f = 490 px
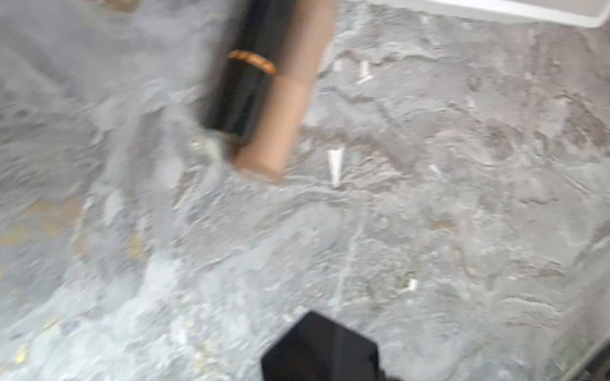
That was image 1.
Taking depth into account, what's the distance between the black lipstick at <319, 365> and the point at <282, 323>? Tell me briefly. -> 15.5 cm
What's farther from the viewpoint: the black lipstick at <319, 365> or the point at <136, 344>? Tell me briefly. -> The point at <136, 344> is deeper.
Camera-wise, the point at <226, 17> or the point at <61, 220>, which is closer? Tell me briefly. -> the point at <61, 220>
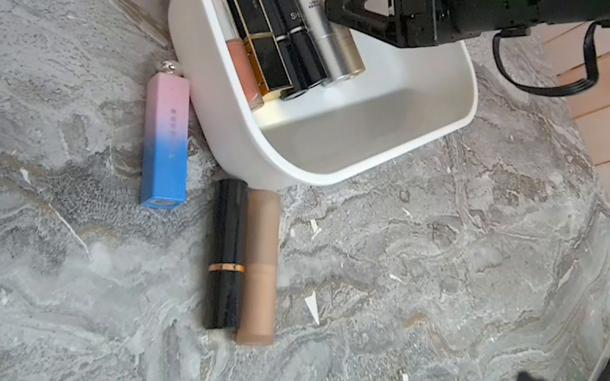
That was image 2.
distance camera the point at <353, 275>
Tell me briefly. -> Somewhere near 35.4 cm.
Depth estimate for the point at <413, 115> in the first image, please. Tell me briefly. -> Roughly 27.9 cm from the viewpoint.
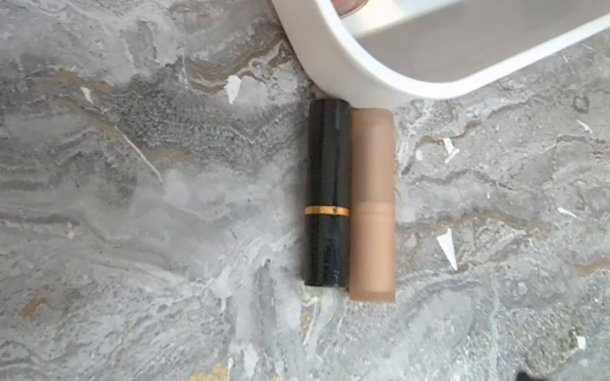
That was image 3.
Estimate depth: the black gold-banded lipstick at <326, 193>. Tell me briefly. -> Close to 21.5 cm.
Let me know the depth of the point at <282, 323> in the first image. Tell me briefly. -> The depth is 23.6 cm.
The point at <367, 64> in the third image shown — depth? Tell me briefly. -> Around 17.8 cm.
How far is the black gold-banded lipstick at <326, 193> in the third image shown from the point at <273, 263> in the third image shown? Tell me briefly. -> Estimated: 3.7 cm.
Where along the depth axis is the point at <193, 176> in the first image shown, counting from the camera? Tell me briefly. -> Looks like 19.8 cm.
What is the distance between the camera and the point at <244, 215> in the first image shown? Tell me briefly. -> The camera is 21.6 cm from the point at <244, 215> in the first image shown.
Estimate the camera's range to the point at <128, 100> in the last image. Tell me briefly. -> That's 20.9 cm.
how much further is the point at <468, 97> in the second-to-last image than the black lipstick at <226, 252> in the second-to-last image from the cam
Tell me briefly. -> Close to 11.6 cm.
